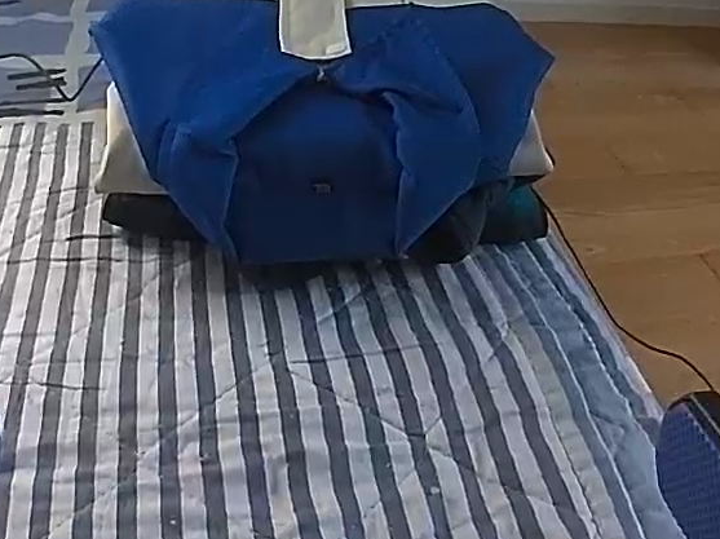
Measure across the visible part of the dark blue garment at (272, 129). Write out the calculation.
True size ≈ 24.6 cm
Endpoints: (131, 124), (521, 139)
Size in pixels = √((521 - 131)² + (139 - 124)²) = 390 px
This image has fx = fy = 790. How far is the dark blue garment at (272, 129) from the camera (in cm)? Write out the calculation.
Distance from the camera = focal length × true size / size in pixels = 790 × 24.6 / 390 = 49.8 cm
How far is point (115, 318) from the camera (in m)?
0.485
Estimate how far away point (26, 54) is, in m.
0.881
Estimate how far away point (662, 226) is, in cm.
119.8
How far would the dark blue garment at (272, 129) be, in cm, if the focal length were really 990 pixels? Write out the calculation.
Distance from the camera = focal length × true size / size in pixels = 990 × 24.6 / 390 = 62.4 cm
